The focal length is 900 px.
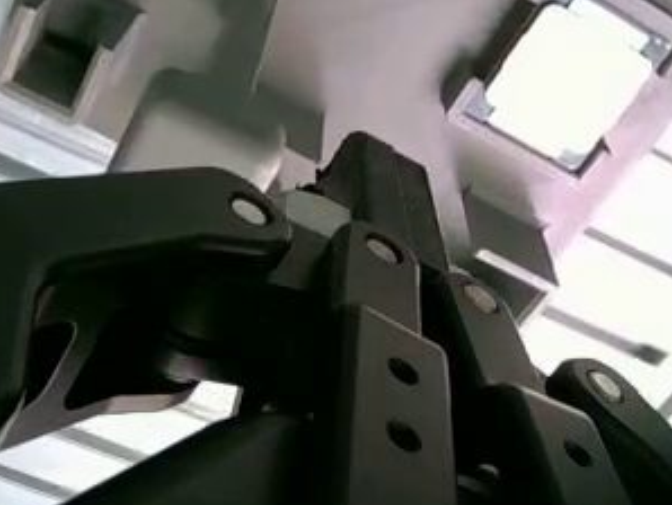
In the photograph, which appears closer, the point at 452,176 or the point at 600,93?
the point at 600,93

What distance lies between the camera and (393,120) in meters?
0.317

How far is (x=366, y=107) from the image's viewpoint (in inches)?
12.39

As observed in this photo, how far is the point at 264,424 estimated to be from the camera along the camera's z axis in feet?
0.283

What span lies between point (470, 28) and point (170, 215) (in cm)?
21.6

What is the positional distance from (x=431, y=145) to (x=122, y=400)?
0.231m

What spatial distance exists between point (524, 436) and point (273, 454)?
0.093 feet

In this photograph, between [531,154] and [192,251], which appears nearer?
[192,251]

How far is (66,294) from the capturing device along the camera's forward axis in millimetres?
92

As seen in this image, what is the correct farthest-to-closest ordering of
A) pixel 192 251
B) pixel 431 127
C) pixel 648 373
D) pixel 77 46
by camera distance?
pixel 648 373, pixel 431 127, pixel 77 46, pixel 192 251

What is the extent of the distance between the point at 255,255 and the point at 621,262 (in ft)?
0.904

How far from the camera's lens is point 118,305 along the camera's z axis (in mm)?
100

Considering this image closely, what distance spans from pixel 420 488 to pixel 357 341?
0.020 m

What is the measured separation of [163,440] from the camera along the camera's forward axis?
1.345ft

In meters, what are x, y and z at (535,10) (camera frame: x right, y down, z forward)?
(0.063, -0.076, 0.283)

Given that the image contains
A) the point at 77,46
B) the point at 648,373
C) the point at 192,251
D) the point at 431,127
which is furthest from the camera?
the point at 648,373

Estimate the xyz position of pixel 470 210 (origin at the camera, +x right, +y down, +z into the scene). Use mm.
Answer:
(48, -15, 323)

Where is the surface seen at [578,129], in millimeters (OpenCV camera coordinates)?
(81, -41, 301)

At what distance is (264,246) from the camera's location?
0.359ft

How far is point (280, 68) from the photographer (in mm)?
307

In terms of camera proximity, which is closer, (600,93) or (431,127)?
(600,93)

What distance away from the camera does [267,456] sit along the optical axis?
8.2 cm

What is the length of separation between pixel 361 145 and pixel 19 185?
7.4 cm
